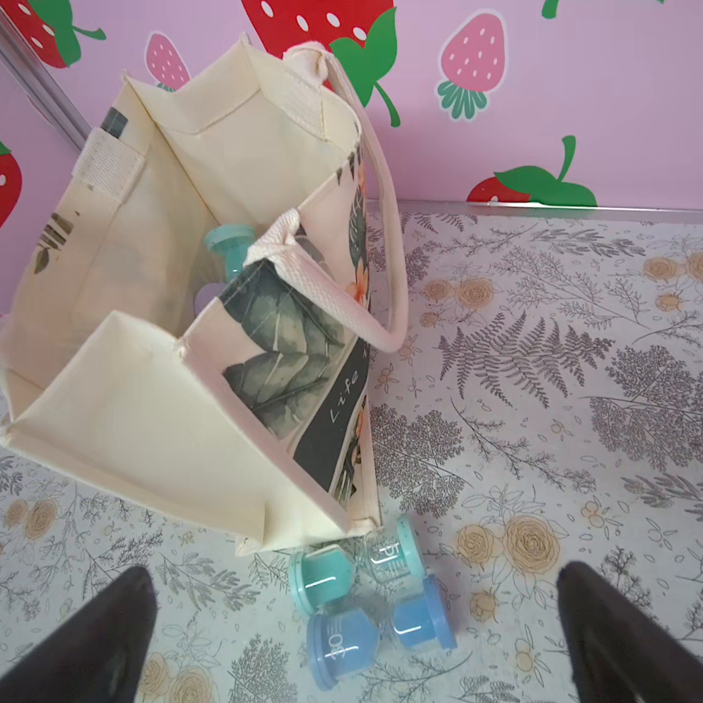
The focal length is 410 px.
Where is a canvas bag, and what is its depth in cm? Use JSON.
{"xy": [159, 404], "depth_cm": 21.7}
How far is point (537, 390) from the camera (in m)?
0.375
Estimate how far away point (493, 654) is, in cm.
28.8
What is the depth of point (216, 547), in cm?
38.1
